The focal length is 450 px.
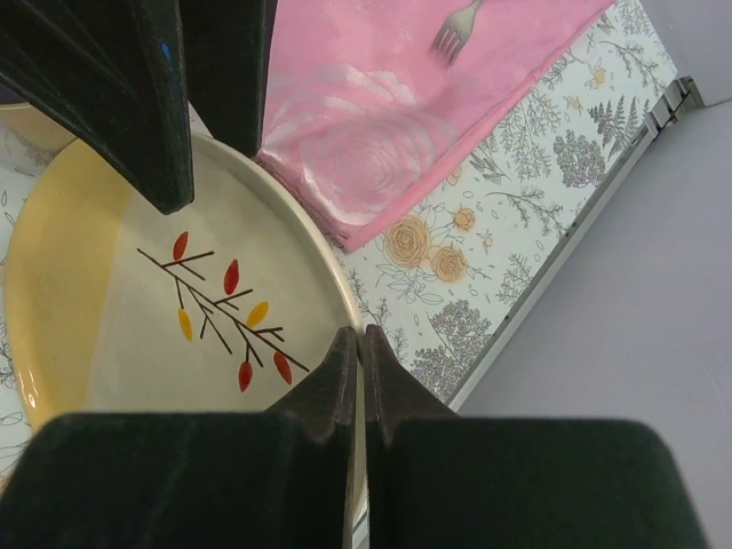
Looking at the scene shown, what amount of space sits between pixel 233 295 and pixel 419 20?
273mm

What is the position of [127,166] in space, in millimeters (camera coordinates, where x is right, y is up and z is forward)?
(-68, 32, 127)

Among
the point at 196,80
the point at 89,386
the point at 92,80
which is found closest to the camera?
the point at 92,80

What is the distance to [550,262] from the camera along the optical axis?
1.345 feet

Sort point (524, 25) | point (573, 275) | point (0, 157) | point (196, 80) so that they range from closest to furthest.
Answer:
point (196, 80), point (0, 157), point (524, 25), point (573, 275)

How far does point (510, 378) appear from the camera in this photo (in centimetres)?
37.6

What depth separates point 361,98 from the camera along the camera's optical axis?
1.028 feet

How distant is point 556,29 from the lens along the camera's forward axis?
0.377 meters

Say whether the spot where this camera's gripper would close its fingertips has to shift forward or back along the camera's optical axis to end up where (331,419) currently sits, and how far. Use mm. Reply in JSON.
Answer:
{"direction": "back", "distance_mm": 75}

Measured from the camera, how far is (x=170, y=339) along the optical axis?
0.182 metres

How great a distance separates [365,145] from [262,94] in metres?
0.151

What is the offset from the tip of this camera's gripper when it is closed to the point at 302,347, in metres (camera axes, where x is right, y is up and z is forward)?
(-0.021, -0.005, 0.009)

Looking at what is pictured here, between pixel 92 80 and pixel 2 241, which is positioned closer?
pixel 92 80

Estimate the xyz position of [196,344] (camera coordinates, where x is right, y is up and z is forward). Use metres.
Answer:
(-0.067, -0.026, 0.177)

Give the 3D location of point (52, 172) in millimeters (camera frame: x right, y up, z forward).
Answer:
(-134, 46, 189)

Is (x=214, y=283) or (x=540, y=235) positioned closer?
(x=214, y=283)

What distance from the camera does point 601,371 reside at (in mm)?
326

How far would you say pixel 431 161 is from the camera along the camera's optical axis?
1.035 feet

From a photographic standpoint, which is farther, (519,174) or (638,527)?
(519,174)

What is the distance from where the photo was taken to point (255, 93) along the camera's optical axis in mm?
156

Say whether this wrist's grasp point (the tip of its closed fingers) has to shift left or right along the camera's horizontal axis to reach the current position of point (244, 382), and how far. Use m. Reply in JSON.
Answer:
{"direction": "left", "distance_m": 0.045}

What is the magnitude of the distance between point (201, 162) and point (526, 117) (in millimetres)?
314

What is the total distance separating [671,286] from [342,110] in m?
0.278

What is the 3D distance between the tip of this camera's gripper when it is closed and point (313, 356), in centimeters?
2.0

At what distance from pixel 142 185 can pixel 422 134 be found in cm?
22.8

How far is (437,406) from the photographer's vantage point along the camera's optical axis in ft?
0.269

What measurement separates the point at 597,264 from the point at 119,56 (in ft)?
1.347
